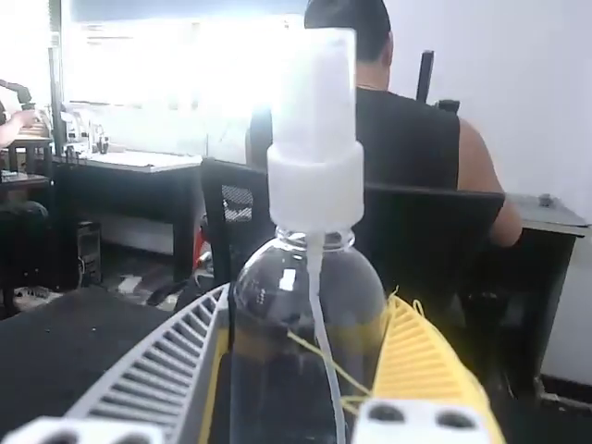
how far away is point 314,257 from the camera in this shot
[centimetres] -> 11 cm
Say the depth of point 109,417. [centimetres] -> 8 cm
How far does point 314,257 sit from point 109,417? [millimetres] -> 56 mm
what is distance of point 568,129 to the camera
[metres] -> 1.76 m
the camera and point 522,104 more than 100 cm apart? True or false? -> True
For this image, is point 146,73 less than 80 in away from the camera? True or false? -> False
